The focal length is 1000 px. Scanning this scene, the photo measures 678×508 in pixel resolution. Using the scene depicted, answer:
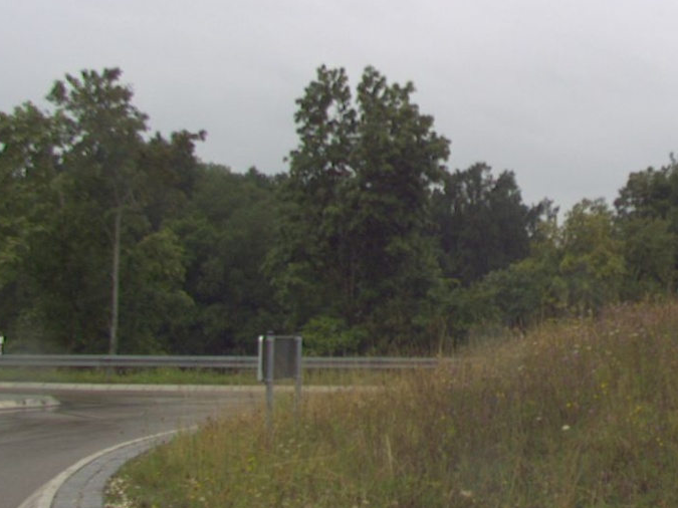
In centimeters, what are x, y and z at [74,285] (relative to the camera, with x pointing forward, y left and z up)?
(4349, 1068, -132)

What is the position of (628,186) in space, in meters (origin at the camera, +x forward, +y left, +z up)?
(54.58, -16.19, 3.71)

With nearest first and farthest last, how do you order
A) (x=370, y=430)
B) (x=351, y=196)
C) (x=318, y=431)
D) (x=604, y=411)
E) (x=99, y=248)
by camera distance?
(x=604, y=411) → (x=370, y=430) → (x=318, y=431) → (x=351, y=196) → (x=99, y=248)

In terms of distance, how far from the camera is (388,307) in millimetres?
37365

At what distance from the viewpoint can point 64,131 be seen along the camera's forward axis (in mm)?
46379

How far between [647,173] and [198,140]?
84.6 ft

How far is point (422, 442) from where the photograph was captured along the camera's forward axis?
27.4 ft

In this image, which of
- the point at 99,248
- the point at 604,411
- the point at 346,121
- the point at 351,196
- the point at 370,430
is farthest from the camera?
the point at 99,248

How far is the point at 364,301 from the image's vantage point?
3749cm

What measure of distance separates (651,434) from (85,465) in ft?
23.3

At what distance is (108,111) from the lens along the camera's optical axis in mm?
43894

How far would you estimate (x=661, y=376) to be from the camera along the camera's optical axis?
26.6ft

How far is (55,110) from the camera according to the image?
142 feet

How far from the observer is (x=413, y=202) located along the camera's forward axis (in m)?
37.8

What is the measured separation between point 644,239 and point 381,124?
17127mm

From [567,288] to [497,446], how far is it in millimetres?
33336

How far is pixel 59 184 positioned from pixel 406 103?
1859 cm

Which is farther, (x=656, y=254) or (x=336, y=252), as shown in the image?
(x=656, y=254)

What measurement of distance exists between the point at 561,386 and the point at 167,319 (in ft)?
133

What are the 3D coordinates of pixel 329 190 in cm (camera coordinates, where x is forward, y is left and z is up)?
(4159, 25, 254)

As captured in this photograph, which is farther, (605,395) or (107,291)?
(107,291)

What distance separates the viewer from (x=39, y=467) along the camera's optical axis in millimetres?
11715
